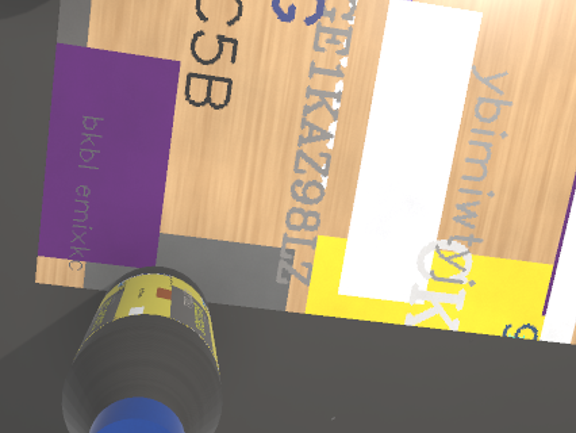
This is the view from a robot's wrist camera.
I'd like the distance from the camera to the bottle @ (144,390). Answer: 6.6 inches
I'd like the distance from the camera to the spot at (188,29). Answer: 10.2 inches
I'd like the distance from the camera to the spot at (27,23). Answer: 9.6 inches
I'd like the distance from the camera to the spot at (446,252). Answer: 11.8 inches
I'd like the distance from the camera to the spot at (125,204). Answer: 10.4 inches
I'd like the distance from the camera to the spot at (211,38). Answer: 10.3 inches
